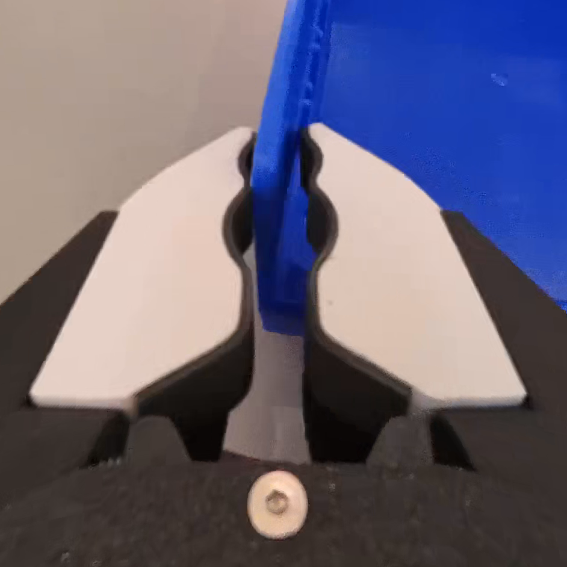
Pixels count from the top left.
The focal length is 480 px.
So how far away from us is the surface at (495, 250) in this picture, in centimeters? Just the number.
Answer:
8.6
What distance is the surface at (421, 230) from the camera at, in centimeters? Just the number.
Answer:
9.0
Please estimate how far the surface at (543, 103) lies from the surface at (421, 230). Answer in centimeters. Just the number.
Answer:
19.6
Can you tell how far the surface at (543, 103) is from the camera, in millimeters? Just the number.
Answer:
232
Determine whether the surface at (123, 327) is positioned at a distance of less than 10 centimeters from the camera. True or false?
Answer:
True.
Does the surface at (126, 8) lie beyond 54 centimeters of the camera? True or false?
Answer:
False.
